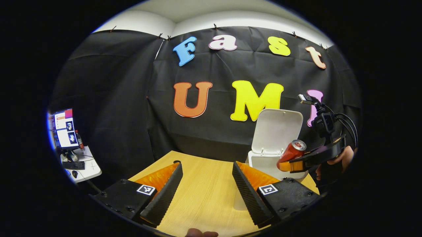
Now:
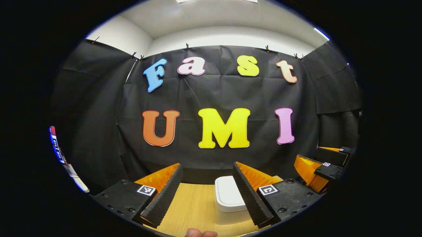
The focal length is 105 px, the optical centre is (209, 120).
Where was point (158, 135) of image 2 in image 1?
[189, 106]
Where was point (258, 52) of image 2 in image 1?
[287, 35]
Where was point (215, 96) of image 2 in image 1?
[249, 70]
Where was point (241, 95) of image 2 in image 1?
[274, 72]
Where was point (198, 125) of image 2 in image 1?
[231, 96]
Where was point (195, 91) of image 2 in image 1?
[229, 64]
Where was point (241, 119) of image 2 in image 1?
[275, 94]
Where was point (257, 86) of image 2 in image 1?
[290, 65]
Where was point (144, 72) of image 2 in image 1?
[174, 49]
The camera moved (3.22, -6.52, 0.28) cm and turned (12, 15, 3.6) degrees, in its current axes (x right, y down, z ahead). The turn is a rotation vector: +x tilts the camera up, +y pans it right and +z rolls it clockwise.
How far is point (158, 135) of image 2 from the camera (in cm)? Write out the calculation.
Match in image 1: (189, 106)
Lens distortion: too large to triangulate
Estimated depth ~ 66.7 cm
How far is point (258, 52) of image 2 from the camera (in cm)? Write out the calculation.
Match in image 1: (287, 35)
Lens distortion: too large to triangulate
Estimated depth ~ 75.4 cm
